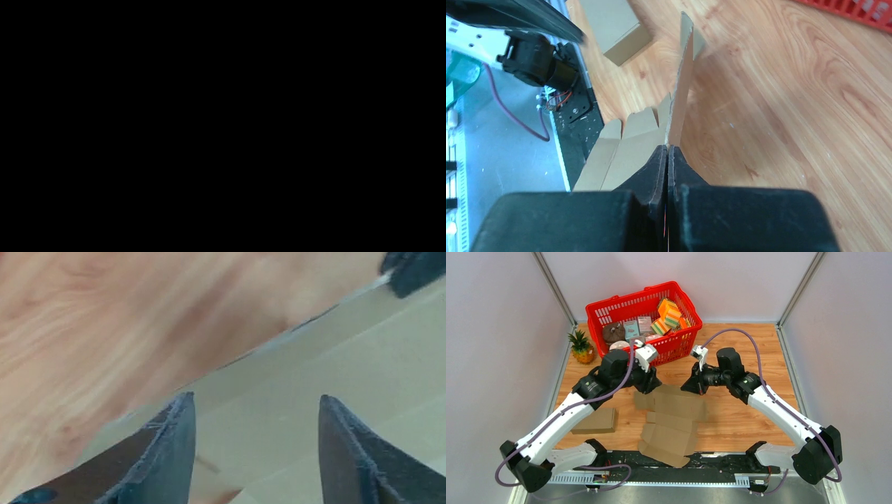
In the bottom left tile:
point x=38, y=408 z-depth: 39.0 centimetres.
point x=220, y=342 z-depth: 40.8 centimetres.
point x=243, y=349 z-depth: 40.8 centimetres.
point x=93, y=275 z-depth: 40.8 centimetres.
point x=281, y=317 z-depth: 41.5 centimetres.
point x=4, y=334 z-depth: 39.6 centimetres.
